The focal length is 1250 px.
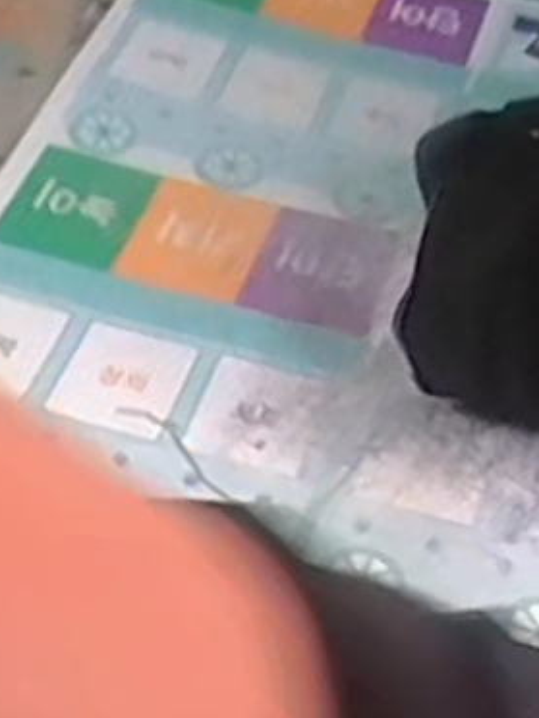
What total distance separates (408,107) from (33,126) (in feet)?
0.795

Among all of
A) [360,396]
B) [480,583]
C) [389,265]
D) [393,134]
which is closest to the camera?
[480,583]

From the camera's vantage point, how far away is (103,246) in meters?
0.717

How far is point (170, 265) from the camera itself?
71.6 centimetres

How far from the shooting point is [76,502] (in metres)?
0.149

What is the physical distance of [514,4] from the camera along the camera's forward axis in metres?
0.929

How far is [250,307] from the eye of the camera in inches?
27.65

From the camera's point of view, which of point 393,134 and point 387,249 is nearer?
point 387,249

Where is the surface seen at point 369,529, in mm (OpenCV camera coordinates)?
(47, 80, 586)

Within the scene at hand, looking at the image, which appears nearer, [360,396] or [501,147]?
[501,147]

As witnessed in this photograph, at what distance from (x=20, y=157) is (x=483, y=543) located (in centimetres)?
37.0

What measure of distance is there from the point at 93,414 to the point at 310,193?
0.214 meters

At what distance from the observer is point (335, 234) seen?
0.738 metres

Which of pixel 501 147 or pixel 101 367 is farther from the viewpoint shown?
pixel 101 367

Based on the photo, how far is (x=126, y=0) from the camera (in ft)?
2.902

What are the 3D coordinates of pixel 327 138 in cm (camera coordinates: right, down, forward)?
(3.7, -13.8, 81.0)

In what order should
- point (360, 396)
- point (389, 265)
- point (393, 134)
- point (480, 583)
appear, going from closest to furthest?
point (480, 583), point (360, 396), point (389, 265), point (393, 134)

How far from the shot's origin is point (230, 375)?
65.0 centimetres

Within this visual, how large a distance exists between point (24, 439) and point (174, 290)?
555 millimetres

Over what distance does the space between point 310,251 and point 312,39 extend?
224mm

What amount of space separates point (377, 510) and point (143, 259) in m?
0.216

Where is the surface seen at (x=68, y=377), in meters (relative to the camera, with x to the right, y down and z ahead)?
(-0.102, 0.010, 0.643)

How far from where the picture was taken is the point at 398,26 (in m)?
0.889
